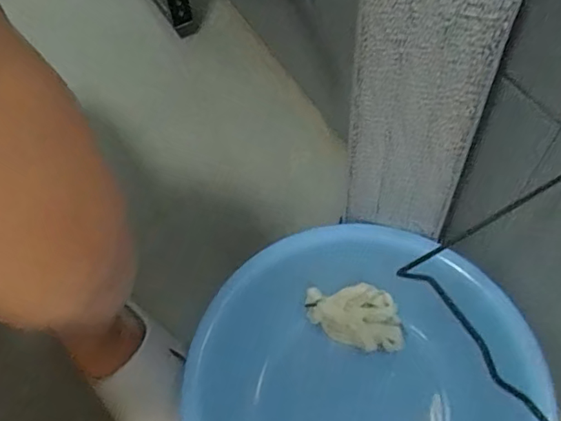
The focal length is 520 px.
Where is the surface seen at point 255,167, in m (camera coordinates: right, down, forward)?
(-0.043, -0.073, 0.874)

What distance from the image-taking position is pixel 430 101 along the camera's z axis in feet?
1.38

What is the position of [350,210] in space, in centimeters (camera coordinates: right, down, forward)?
(7.6, 0.0, 56.6)

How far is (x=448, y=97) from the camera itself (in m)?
0.41

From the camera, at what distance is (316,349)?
592 mm

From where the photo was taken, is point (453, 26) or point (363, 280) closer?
point (453, 26)

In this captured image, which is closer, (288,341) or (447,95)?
(447,95)

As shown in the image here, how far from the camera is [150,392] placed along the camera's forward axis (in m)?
0.56

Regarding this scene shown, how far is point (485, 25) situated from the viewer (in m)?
0.36

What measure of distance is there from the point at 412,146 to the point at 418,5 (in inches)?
5.40

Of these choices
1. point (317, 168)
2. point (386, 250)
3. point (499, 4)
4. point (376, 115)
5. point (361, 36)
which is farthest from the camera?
point (317, 168)

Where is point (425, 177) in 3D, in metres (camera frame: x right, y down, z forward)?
(0.138, -0.031, 0.495)

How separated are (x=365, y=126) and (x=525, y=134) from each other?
134 millimetres

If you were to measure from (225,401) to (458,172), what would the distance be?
0.32 metres

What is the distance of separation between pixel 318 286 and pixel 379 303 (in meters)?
0.07

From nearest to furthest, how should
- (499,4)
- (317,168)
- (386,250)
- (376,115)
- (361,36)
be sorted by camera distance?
1. (499,4)
2. (361,36)
3. (376,115)
4. (386,250)
5. (317,168)

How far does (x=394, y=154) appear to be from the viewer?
0.48 m

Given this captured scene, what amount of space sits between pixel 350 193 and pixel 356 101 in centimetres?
12.1

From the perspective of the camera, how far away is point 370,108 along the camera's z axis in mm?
451

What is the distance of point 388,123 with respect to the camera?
0.46 meters

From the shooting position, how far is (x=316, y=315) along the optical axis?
595 millimetres

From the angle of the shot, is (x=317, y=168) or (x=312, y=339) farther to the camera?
(x=317, y=168)

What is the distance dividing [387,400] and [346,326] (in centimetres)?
9.0
